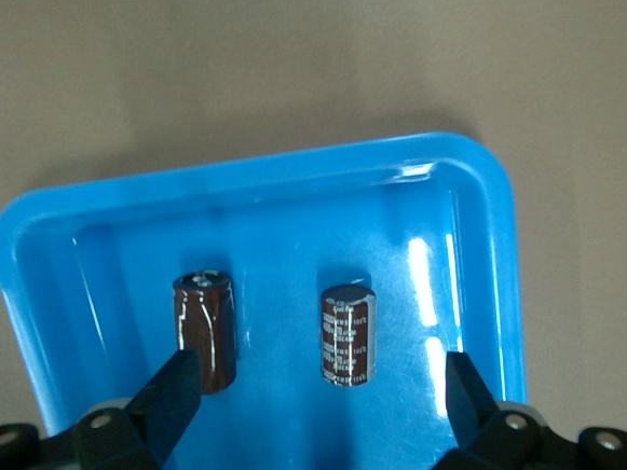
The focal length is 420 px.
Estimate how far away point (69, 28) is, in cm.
21.7
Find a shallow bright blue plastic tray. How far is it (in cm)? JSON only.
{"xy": [404, 216], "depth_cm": 22.7}
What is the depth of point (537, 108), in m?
0.21
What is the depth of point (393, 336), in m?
0.24
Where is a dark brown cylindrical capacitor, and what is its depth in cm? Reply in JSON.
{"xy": [205, 305], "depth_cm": 21.6}
